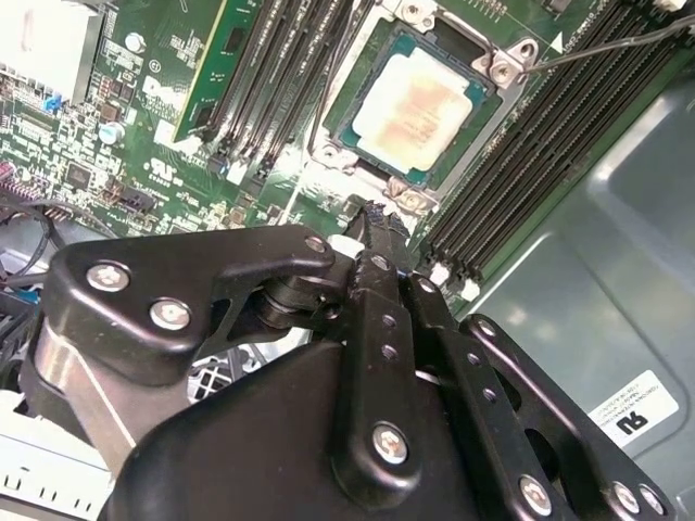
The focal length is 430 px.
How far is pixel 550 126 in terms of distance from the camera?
0.20m

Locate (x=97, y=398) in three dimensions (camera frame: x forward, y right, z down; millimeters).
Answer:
(63, -36, 21)

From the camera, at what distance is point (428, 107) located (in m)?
0.19

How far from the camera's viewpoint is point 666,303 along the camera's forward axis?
0.481 feet

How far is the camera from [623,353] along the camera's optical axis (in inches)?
6.01

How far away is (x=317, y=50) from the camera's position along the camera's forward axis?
0.18 meters

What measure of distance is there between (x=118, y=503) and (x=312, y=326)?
0.07 metres

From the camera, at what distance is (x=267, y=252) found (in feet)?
0.33

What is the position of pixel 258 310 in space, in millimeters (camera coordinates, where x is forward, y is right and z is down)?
(108, -22, 13)

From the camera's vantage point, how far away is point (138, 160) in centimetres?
21.7

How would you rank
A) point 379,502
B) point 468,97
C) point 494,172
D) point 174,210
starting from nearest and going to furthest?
point 379,502 → point 468,97 → point 494,172 → point 174,210

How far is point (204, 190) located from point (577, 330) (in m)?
0.19

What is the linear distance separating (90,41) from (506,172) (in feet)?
0.64

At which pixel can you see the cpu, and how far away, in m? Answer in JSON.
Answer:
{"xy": [418, 106], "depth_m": 0.190}

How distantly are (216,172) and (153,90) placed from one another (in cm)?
4.8

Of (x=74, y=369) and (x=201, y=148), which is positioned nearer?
(x=74, y=369)

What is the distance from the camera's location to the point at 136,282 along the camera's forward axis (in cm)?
7.1

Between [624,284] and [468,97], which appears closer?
[624,284]
